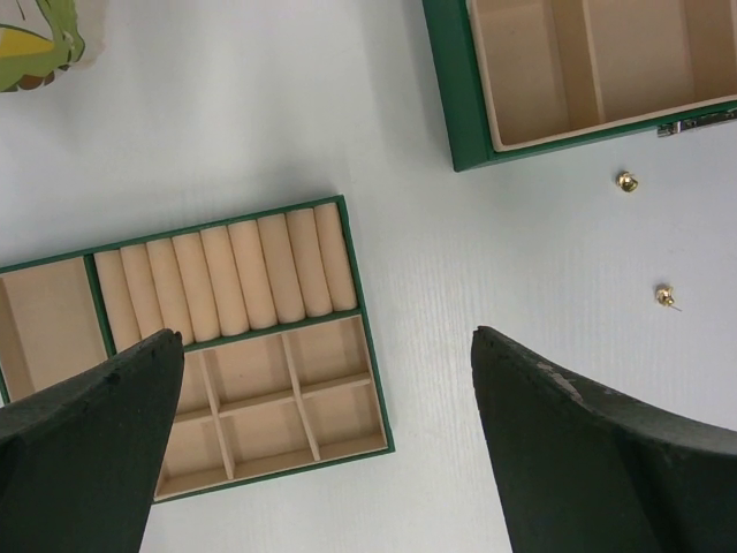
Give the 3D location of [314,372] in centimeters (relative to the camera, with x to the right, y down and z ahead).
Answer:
(-3.3, 5.9, 30.2)

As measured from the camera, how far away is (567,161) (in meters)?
0.315

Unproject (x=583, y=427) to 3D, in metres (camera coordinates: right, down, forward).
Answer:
(0.035, 0.025, 0.085)

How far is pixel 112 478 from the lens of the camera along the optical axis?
9.7 cm

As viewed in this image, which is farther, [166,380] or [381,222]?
[381,222]

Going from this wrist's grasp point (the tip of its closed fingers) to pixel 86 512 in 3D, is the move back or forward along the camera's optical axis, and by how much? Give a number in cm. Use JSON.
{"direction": "back", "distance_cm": 6.2}

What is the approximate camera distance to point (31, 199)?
0.279 meters

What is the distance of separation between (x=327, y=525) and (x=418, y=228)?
201 millimetres

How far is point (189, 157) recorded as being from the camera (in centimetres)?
28.8

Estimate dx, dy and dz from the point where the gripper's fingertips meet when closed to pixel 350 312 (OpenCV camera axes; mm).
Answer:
(3, 2, 138)

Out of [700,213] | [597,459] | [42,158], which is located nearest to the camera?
[597,459]

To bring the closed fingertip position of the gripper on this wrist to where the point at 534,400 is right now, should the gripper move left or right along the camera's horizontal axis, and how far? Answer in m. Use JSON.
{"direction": "right", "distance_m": 0.047}

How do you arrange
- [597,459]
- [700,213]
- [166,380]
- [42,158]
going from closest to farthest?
1. [597,459]
2. [166,380]
3. [42,158]
4. [700,213]

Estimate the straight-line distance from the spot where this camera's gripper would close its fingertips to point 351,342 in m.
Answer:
0.155

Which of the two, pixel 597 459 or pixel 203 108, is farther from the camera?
pixel 203 108

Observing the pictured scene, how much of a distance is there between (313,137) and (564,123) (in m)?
0.151

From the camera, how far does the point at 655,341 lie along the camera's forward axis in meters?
0.334

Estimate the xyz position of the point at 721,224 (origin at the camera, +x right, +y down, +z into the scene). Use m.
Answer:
(0.223, -0.033, 0.330)

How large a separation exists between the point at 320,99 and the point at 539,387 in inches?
9.38

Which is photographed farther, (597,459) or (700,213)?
(700,213)

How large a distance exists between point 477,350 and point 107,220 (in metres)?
0.240

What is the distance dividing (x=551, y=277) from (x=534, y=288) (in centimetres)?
1.2

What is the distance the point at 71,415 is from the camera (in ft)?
0.267

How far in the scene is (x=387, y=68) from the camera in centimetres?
29.6

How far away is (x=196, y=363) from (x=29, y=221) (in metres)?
0.131

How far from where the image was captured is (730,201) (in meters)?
0.329

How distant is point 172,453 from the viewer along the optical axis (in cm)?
29.4
